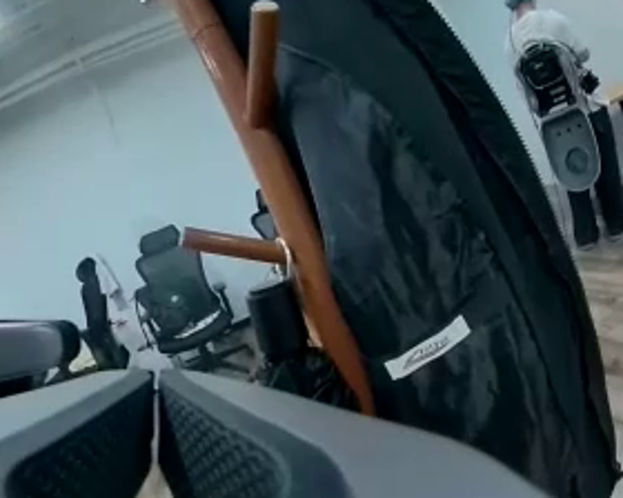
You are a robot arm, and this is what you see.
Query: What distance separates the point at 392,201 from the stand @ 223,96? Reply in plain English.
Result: The direct distance between the point at 392,201 and the stand @ 223,96 works out to 15.4 centimetres.
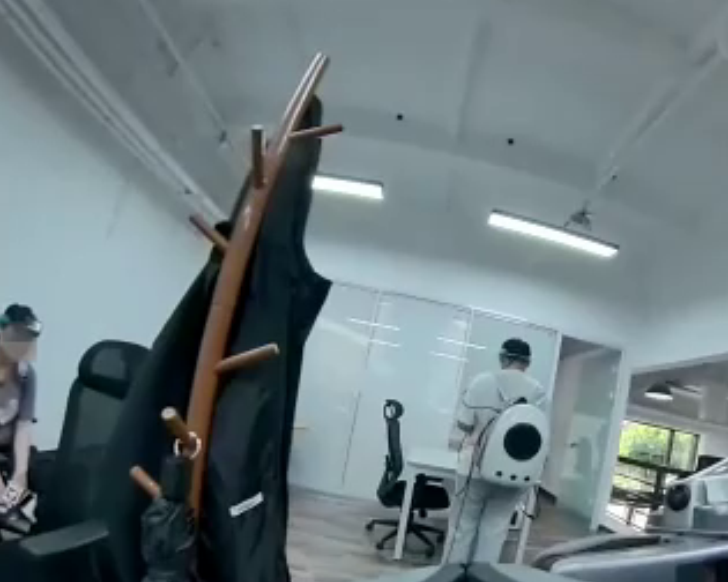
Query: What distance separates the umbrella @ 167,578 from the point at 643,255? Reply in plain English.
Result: The direct distance between the umbrella @ 167,578 and the point at 643,255 works out to 497.6 centimetres.
